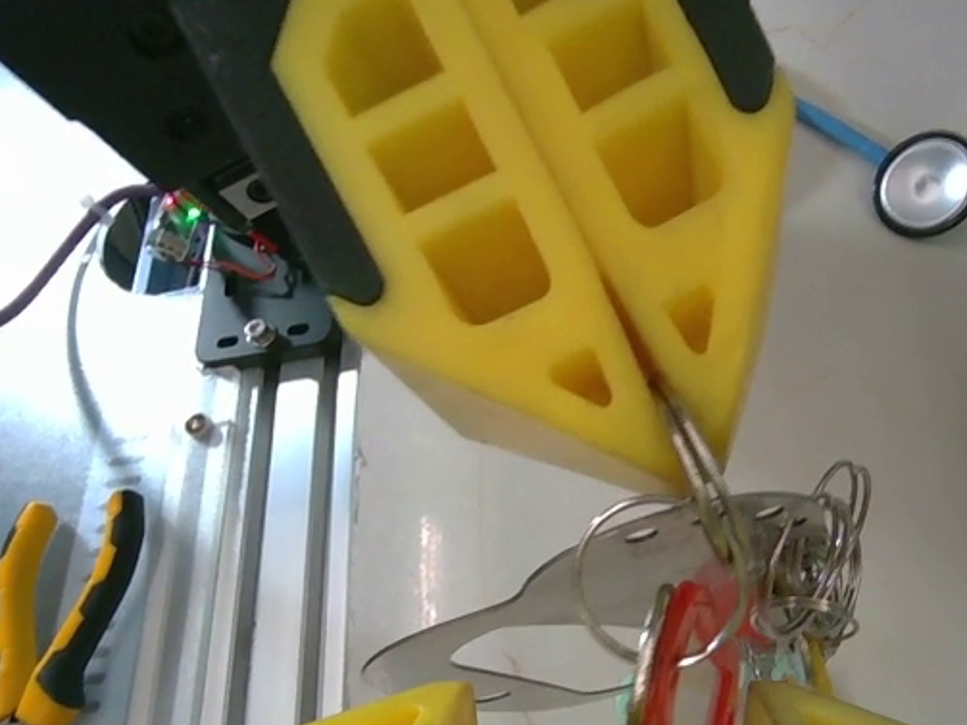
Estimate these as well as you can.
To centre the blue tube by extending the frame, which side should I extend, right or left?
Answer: Right.
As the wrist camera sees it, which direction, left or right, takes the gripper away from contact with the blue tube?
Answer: Left.
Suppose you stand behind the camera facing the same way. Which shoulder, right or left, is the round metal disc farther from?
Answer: Left.
